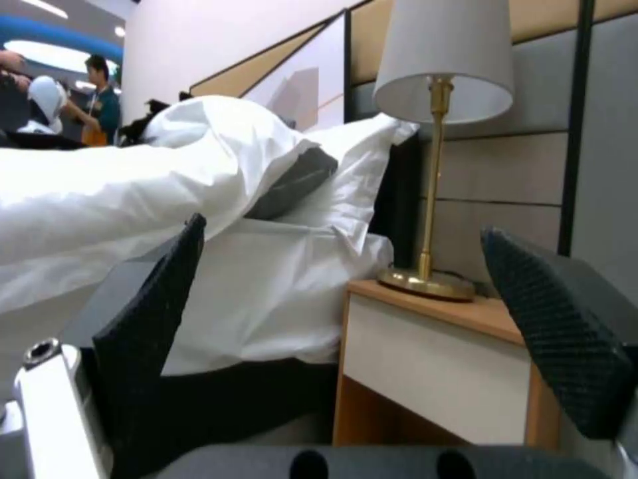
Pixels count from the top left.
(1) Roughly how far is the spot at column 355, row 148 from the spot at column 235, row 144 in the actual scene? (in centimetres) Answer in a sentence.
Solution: It comes to 36.3 cm.
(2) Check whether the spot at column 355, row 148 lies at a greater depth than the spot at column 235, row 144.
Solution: yes
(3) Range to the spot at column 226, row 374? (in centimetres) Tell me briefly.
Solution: Roughly 58.1 cm from the viewpoint.
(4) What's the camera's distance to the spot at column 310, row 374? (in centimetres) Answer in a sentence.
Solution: The camera is 73.6 cm from the spot at column 310, row 374.
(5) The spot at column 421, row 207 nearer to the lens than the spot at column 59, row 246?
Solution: no
